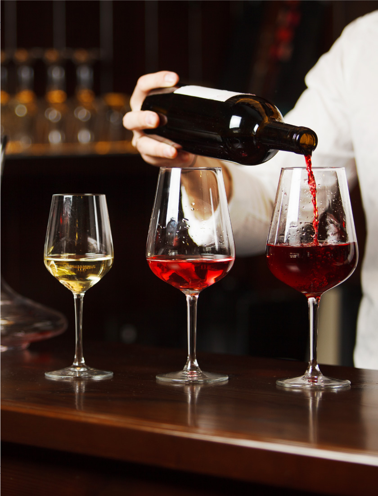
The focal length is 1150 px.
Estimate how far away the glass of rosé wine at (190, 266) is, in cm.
118.6
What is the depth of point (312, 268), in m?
1.163
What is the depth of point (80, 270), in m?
1.232
